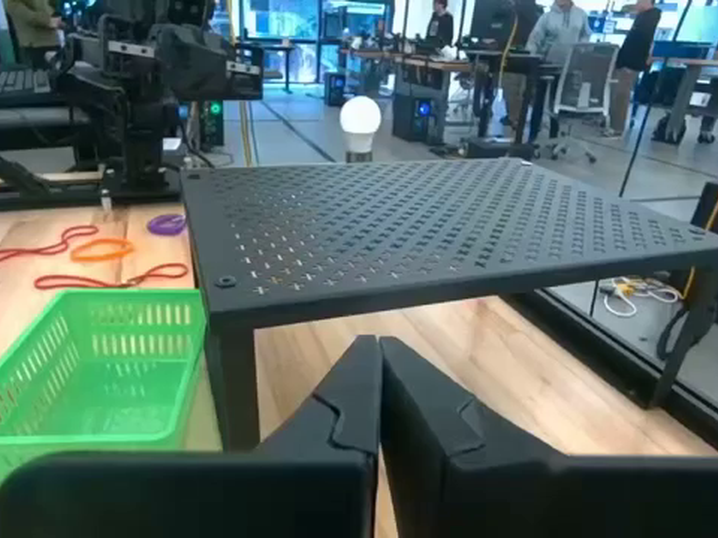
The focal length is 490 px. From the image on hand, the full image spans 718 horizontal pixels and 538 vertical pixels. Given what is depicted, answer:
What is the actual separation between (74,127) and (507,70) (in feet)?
12.256

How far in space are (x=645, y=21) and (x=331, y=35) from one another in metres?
2.789

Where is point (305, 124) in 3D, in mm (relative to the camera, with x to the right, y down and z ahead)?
(-538, -1445, 4850)

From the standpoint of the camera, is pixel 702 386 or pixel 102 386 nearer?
pixel 102 386

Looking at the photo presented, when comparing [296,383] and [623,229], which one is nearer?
[623,229]

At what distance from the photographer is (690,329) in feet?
1.095

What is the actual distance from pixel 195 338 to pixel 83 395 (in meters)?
0.086

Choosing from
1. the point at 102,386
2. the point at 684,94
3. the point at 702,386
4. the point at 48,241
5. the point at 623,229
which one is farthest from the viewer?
the point at 684,94

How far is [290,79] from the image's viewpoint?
5.112 meters

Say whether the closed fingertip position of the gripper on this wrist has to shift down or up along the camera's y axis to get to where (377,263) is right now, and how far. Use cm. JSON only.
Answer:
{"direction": "up", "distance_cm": 2.2}

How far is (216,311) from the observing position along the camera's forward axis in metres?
0.193

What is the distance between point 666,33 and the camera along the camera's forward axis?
406.7cm

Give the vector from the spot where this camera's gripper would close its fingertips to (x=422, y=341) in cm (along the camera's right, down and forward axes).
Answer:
(4.9, 4.4, 31.6)

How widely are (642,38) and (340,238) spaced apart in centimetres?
485.9

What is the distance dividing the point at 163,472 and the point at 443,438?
0.039 meters

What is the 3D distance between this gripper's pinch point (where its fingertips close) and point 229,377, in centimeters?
12.2

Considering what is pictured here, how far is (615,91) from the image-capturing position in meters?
4.334

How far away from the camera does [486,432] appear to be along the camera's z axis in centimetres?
6.4

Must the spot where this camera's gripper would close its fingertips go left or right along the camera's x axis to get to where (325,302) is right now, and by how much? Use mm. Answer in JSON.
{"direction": "left", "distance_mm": 21}

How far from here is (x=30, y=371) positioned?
0.944 ft

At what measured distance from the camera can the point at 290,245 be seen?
0.256 m

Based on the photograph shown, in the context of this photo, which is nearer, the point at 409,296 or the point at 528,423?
the point at 409,296

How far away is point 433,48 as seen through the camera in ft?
14.312

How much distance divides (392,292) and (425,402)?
14.9cm

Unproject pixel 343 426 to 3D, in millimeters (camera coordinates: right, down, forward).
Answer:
(-2, 21, 65)

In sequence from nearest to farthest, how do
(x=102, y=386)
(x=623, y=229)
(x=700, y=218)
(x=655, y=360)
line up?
1. (x=623, y=229)
2. (x=102, y=386)
3. (x=655, y=360)
4. (x=700, y=218)

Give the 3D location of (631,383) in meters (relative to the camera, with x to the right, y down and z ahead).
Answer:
(0.212, 0.089, 0.384)
